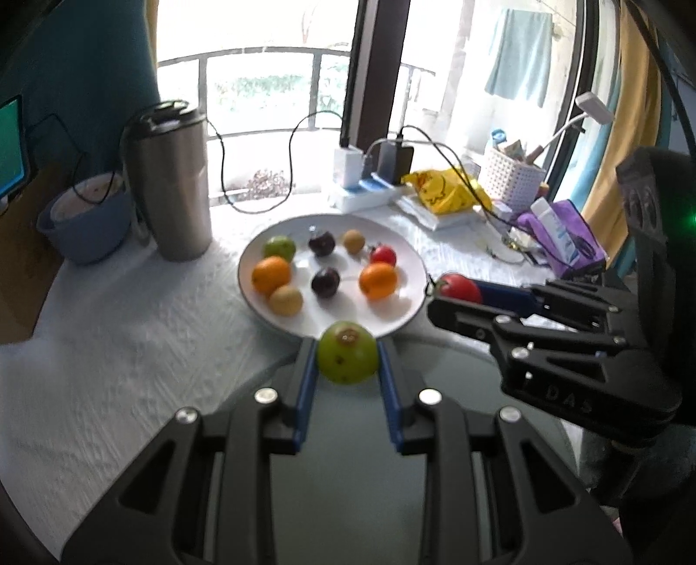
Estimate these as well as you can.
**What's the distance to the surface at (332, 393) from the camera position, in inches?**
7.1

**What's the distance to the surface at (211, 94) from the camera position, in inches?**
48.8

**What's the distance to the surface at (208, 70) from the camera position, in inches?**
43.9

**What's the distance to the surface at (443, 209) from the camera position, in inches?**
13.7

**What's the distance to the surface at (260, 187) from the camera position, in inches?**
60.6

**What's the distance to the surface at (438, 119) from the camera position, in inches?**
70.0

